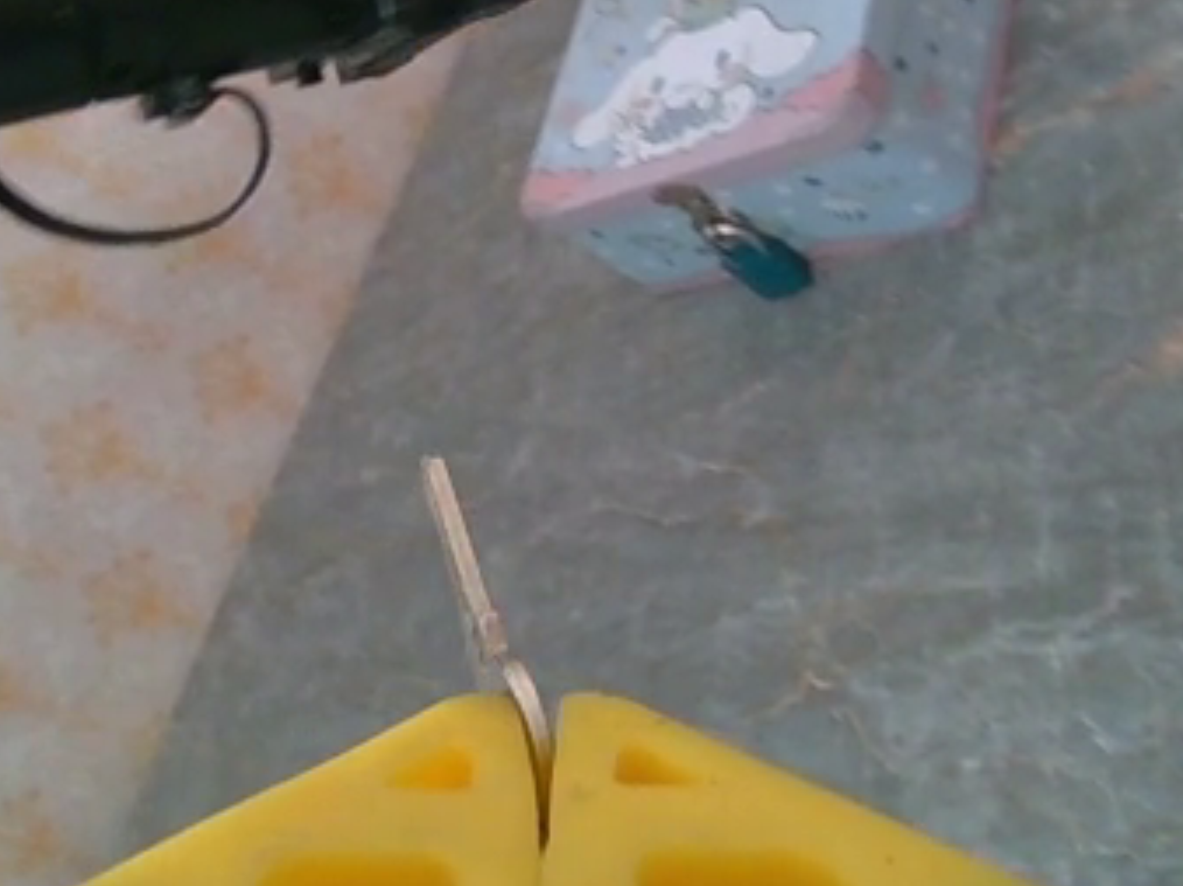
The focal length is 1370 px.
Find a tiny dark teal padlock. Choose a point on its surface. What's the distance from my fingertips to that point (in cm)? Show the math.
Where the fingertips would meet: at (555, 766), depth: about 9.3 cm
Tiny dark teal padlock: at (757, 260), depth: about 51.3 cm
Ahead = object depth - fingertip depth = 51.3 - 9.3 = 42.0 cm
Right of the fingertips: about 7.7 cm
Down from the fingertips: about -3.2 cm
Straight-line distance = sqrt(ahead^2 + right^2 + down^2) = sqrt(42.0^2 + 7.7^2 + (-3.2)^2) = 42.8 cm
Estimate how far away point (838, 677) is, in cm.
42.2
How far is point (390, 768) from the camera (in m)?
0.080
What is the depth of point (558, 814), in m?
0.074
